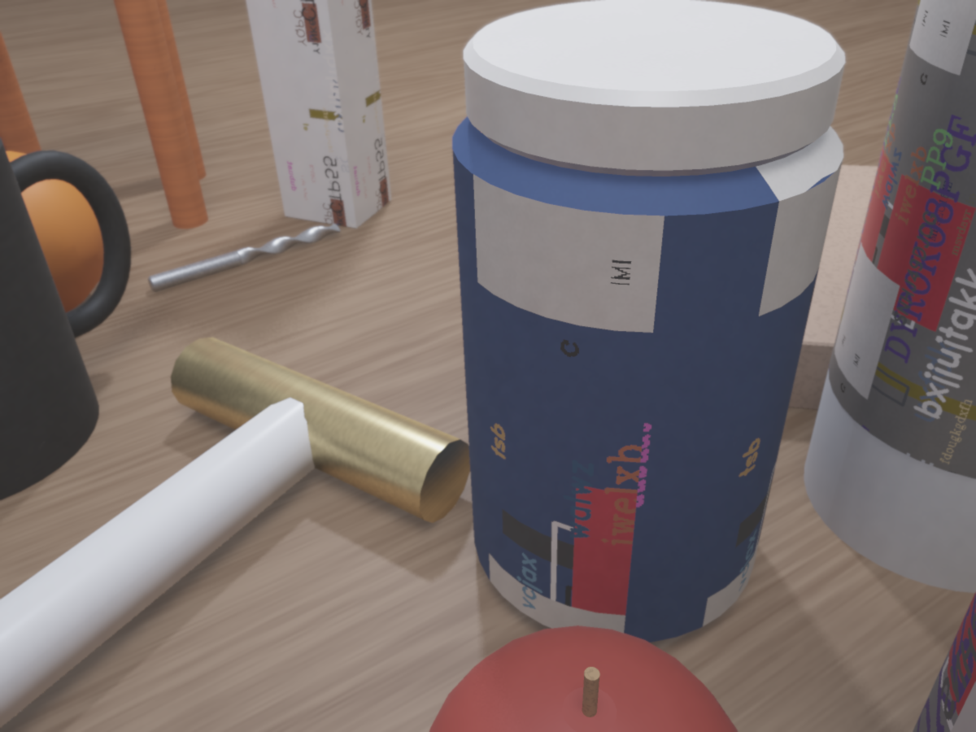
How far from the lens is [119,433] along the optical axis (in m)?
0.30

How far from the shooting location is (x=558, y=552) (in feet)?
0.66

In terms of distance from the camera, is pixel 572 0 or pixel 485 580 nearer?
pixel 485 580

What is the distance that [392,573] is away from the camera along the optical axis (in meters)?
0.24

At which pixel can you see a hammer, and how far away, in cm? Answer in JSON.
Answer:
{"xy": [217, 503], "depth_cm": 24.0}

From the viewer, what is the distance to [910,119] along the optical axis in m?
0.19

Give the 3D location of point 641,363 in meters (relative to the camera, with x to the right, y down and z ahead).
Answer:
(0.030, -0.001, 0.165)

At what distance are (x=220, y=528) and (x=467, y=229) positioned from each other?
122 mm

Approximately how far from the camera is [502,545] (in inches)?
8.52

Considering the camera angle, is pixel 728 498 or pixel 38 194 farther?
pixel 38 194

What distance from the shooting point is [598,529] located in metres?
0.19

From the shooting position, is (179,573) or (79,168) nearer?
(179,573)

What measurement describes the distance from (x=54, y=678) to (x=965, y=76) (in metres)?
0.25

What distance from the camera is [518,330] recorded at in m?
0.17

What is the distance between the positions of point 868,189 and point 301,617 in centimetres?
31.1

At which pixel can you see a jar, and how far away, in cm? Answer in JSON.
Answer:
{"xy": [636, 295], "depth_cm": 15.7}

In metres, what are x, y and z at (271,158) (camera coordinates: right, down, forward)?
(-0.133, -0.128, 0.518)

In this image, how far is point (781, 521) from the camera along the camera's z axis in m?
0.26

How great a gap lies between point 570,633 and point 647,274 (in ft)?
0.23
